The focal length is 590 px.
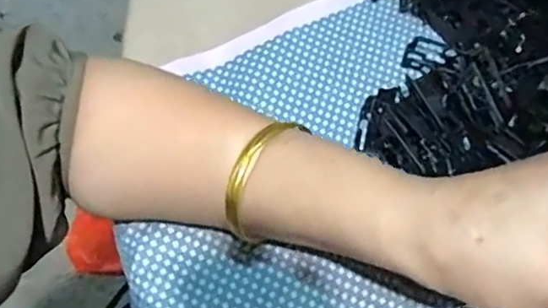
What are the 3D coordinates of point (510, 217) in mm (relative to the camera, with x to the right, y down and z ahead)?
(79, 21, 200)

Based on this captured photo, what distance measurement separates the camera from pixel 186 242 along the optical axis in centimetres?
30.3

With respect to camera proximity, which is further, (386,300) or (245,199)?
(386,300)

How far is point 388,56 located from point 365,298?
153 mm

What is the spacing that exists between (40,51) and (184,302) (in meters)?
0.137

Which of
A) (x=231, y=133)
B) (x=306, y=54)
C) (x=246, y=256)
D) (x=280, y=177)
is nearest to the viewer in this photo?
(x=280, y=177)

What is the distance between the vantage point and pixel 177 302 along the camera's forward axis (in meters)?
0.289

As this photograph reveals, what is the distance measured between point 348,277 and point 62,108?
0.525 feet

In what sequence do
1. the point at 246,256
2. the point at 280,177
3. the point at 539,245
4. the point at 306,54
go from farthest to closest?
the point at 306,54
the point at 246,256
the point at 280,177
the point at 539,245

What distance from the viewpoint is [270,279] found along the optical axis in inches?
11.57

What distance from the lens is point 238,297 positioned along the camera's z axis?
0.289 metres

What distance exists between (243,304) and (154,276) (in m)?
0.047

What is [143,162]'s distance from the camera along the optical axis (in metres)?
0.268

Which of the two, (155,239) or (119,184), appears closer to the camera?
(119,184)

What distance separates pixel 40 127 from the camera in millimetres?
258

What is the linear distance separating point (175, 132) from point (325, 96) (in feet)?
0.371

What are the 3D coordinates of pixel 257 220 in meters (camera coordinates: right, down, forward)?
(-0.007, 0.028, 0.251)

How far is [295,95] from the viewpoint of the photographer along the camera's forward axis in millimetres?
347

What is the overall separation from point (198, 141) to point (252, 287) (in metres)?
0.079

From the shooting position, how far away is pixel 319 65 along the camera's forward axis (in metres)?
0.359

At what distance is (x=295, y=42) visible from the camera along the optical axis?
36.3cm

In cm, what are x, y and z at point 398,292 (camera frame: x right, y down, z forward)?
(6.2, 6.9, 29.5)

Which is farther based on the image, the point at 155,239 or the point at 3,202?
the point at 155,239
